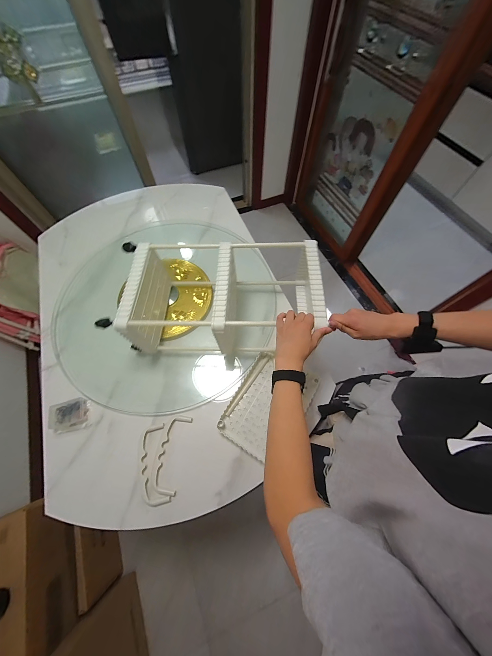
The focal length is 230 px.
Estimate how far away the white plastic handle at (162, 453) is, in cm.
61.0
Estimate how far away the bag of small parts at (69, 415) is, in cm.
64.7
